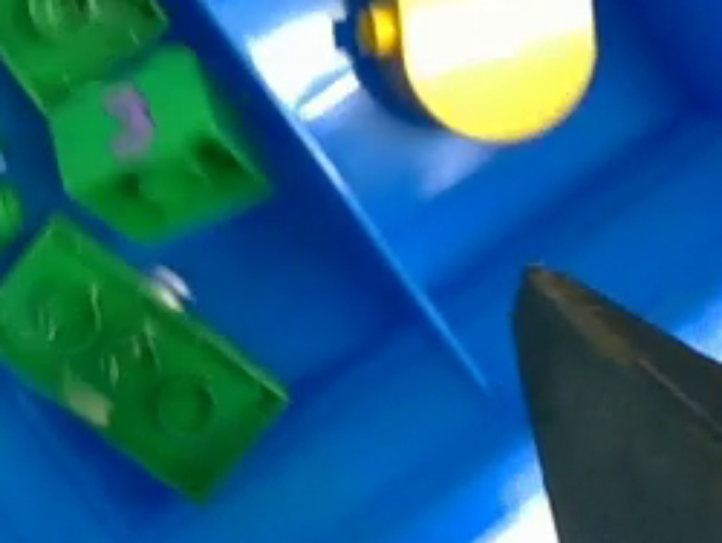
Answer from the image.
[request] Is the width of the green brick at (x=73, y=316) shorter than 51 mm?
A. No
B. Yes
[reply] B
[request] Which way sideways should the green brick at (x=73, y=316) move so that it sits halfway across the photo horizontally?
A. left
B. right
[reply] B
